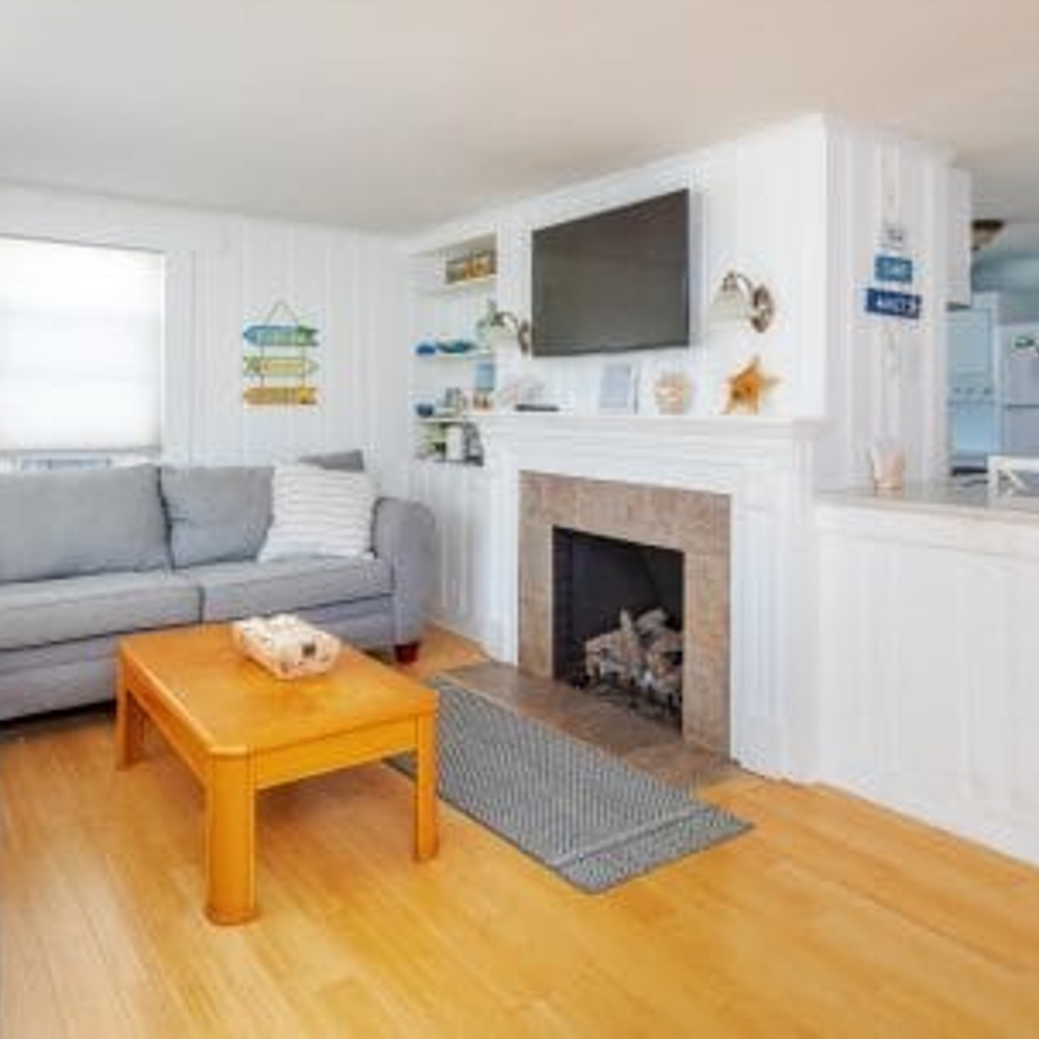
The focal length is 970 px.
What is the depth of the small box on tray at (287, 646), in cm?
284.0
